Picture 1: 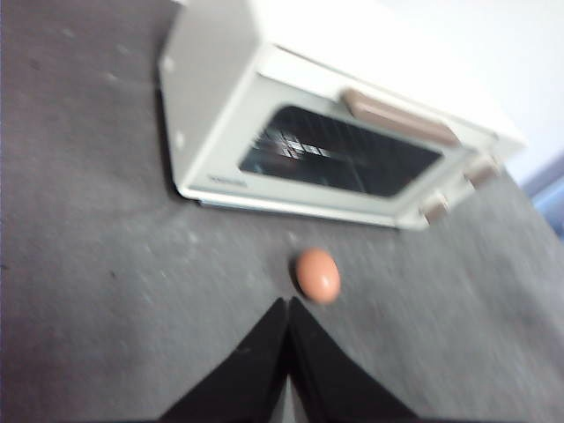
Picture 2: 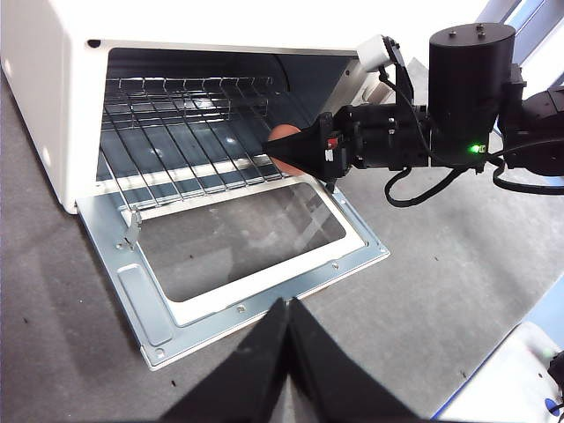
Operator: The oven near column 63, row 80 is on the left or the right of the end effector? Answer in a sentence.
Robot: With respect to the fingers, the oven near column 63, row 80 is located on the left.
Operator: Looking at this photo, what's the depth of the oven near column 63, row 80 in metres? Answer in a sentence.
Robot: From where the picture was taken, the oven near column 63, row 80 is about 0.265m away.
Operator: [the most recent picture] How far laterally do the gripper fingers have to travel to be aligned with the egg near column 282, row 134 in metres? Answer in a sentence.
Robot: The TCP must translate sideways to align with the egg near column 282, row 134, by 0.008m left.
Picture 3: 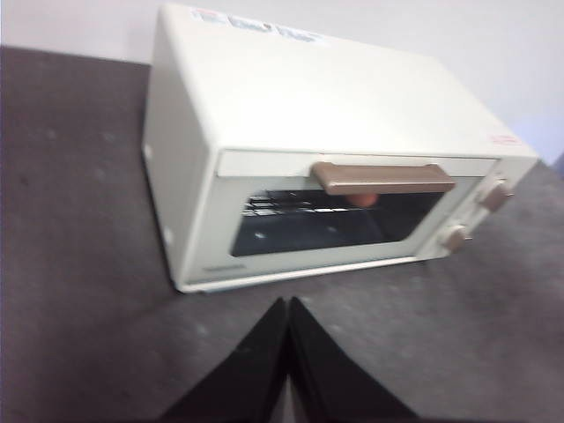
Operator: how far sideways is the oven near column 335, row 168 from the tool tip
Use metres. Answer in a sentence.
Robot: The off-center distance of the oven near column 335, row 168 from the gripper centerline is 0.035m right.
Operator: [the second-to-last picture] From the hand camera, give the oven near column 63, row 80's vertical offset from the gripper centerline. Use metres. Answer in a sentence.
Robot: Aligning the fingers with the oven near column 63, row 80, as seen in the wrist camera, takes a vertical move of 0.060m up.
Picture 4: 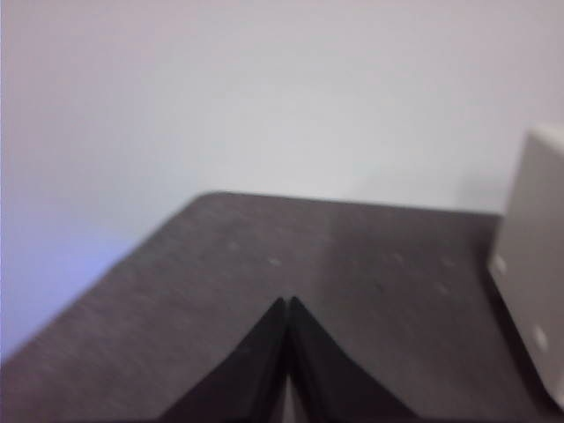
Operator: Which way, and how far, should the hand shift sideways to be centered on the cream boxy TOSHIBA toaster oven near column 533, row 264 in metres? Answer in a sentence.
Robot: I need to move sideways to line up with the cream boxy TOSHIBA toaster oven near column 533, row 264, and the move is 0.221m right.
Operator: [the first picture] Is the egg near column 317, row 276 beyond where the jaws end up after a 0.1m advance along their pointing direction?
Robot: Yes.
